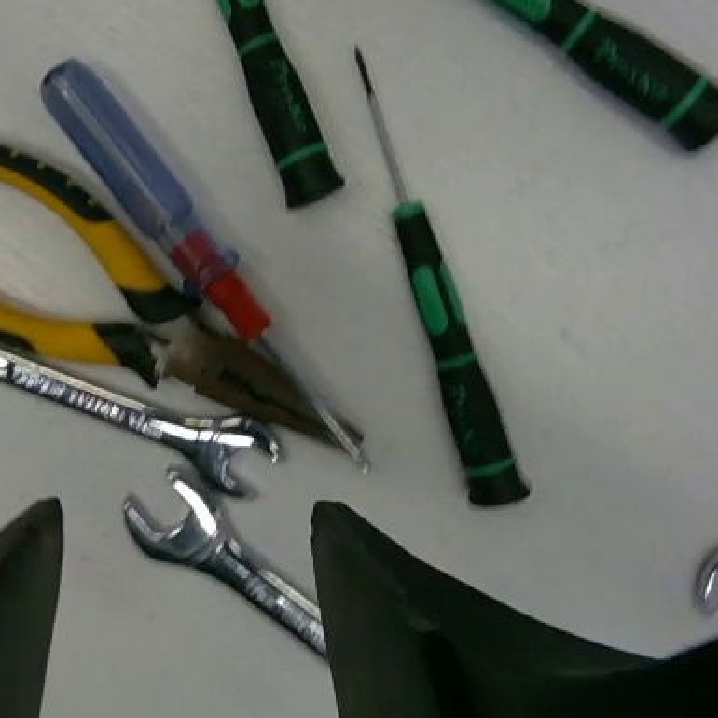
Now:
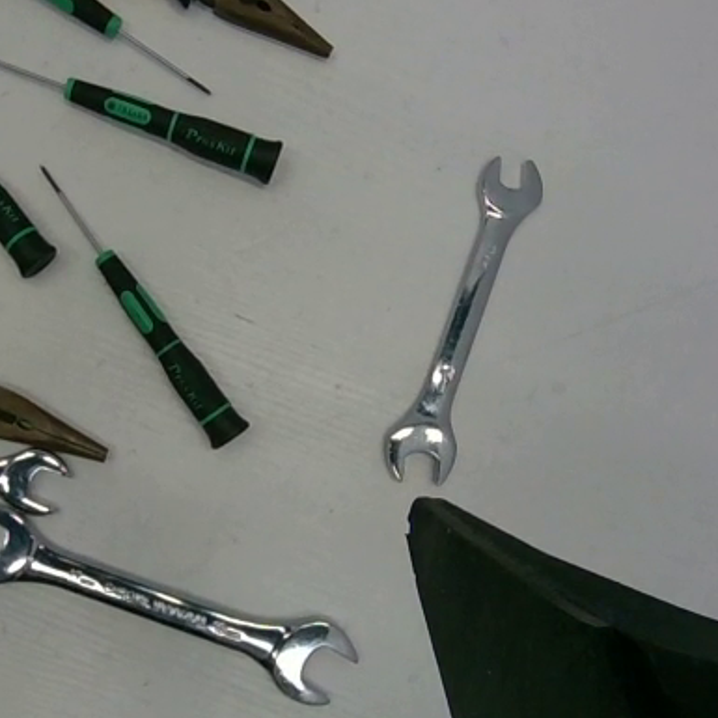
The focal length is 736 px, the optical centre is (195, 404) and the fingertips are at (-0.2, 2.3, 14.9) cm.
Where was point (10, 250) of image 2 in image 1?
[282, 170]
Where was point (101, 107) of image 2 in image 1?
out of view
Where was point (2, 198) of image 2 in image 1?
[292, 91]
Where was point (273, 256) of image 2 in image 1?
[651, 265]
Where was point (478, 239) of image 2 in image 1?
out of view
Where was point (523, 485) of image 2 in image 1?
out of view
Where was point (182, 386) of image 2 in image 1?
[459, 418]
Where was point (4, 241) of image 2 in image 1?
[277, 155]
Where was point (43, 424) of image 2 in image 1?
[278, 395]
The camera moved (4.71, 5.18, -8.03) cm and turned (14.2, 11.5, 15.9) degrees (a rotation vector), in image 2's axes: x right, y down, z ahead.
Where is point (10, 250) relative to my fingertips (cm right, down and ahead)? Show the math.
Match in image 1: (282, 170)
Lens distortion: small
With the camera's turn undone = (282, 170) rotated by (-14.2, -11.5, -15.9) degrees = (94, 364)
Parallax in y = 364 - 250 = 114 px
Pixels from centre = 364 - 404 = -40 px
Depth = (focal length * move down - pixels from centre * move ahead) / parallax = (736 * 5.18 - (-40) * (-8.03)) / 114 = (3812.48 - 321.2) / 114 = 3491.28 / 114 = 30.6 cm
Right of the camera = (x - centre x) * depth / focal length = (10 - 195) * 30.6 / 736 = -7.7 cm
Down from the camera = (y - centre y) * depth / focal length = (250 - 404) * 30.6 / 736 = -6.4 cm
Offset = (right, down, depth) - fingertips = (-7.7, -6.4, 30.6) - (-0.2, 2.3, 14.9) = (-7.5, -8.7, 15.7) cm
Between the fingers? no
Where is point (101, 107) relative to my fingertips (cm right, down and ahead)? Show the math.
Match in image 1: out of view, so can't triangulate
Depth: about 31.5 cm
Right of the camera = (x - centre x) * depth / focal length = (101 - 195) * 31.5 / 736 = -4.0 cm
Down from the camera = (y - centre y) * depth / focal length = (107 - 404) * 31.5 / 736 = -12.7 cm
Offset = (right, down, depth) - fingertips = (-4.0, -12.7, 31.5) - (-0.2, 2.3, 14.9) = (-3.8, -15.0, 16.6) cm
Between the fingers? no
